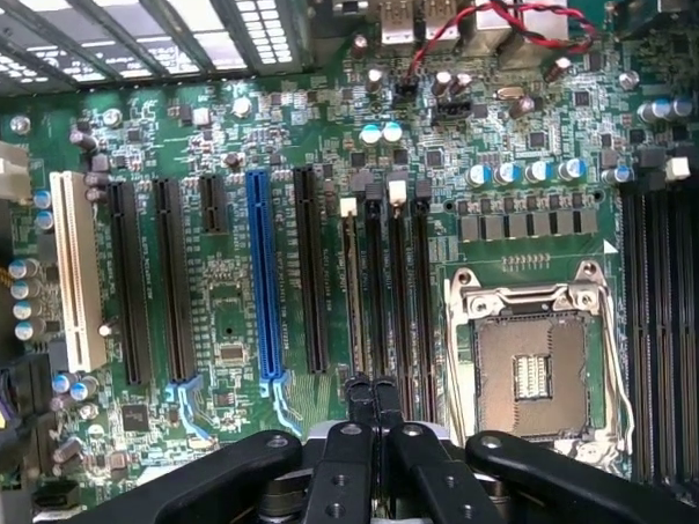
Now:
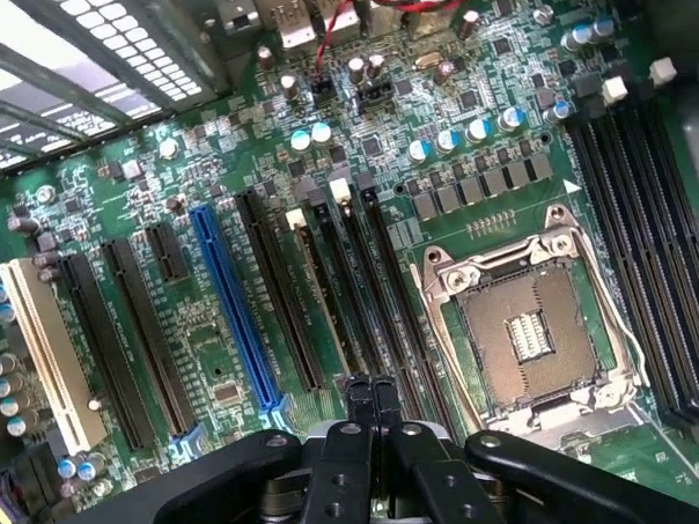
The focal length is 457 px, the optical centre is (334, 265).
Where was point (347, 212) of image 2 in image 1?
[396, 214]
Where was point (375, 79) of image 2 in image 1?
[455, 96]
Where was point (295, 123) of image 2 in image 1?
[369, 116]
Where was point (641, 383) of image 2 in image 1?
[624, 449]
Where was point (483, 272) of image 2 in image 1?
[505, 305]
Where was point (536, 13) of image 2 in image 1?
[622, 76]
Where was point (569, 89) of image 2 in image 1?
[633, 156]
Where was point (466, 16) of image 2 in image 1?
[559, 62]
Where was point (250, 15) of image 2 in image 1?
[360, 3]
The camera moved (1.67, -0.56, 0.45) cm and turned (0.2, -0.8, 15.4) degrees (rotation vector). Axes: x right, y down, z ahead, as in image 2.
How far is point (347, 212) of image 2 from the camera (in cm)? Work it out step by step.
In image 1: (396, 214)
Lens distortion: small
Corrected for the turn = (396, 214) rotated by (-0.2, 0.8, -15.4) degrees = (387, 200)
Parallax in x = 387 - 347 = 40 px
Pixels from centre = 387 - 334 = 53 px
Depth = (focal length · move right - pixels from centre · move ahead) / parallax = (457 · 1.67 - 53 · 0.45) / 40 = (763.19 - 23.85) / 40 = 739.34 / 40 = 18.5 cm
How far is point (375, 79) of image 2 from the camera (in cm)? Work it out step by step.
In image 1: (455, 96)
Lens distortion: small
Corrected for the turn = (455, 96) rotated by (-0.2, 0.8, -15.4) degrees = (412, 70)
Parallax in x = 412 - 375 = 37 px
Pixels from centre = 412 - 334 = 78 px
Depth = (focal length · move right - pixels from centre · move ahead) / parallax = (457 · 1.67 - 78 · 0.45) / 37 = (763.19 - 35.1) / 37 = 728.09 / 37 = 19.7 cm
